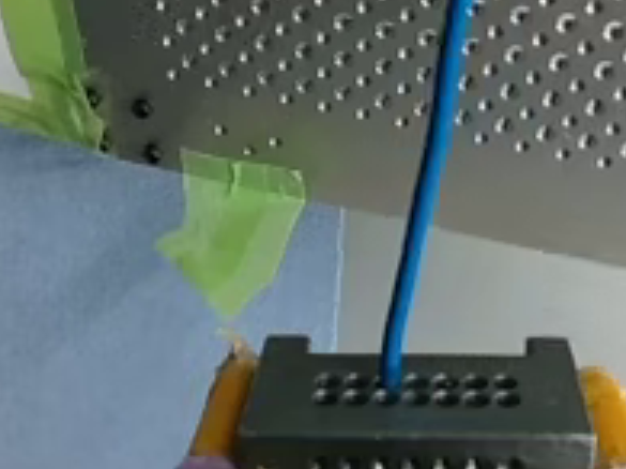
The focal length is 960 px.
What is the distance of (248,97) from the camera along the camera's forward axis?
1.630 ft

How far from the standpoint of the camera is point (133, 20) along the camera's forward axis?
0.487 meters

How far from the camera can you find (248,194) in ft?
1.788

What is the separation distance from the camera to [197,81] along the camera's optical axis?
501 millimetres

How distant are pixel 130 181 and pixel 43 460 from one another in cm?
26.4

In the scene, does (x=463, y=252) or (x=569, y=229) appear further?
(x=463, y=252)

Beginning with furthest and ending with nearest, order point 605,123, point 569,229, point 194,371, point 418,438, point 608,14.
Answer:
point 194,371, point 569,229, point 605,123, point 608,14, point 418,438

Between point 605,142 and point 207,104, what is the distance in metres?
0.204

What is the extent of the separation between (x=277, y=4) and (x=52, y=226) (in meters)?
0.286

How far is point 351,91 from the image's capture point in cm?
47.7

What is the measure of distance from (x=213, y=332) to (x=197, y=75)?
24.2 cm

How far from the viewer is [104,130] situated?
21.46 inches

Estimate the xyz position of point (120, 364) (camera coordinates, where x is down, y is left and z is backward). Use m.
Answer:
(0.095, 0.139, -0.717)

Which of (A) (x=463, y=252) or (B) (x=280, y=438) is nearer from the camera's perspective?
(B) (x=280, y=438)

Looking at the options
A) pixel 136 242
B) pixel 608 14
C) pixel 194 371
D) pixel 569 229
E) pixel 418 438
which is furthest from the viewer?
pixel 194 371

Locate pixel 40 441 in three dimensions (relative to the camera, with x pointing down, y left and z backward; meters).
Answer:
(0.159, 0.207, -0.763)

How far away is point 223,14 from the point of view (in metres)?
0.465

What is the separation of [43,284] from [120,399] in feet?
0.344

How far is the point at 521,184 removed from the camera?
1.566 ft

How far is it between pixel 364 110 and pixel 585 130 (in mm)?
109

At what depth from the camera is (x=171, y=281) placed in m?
0.676

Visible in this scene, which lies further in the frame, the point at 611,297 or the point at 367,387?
the point at 611,297

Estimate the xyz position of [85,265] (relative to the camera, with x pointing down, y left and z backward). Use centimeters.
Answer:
(2.1, 15.5, -68.0)
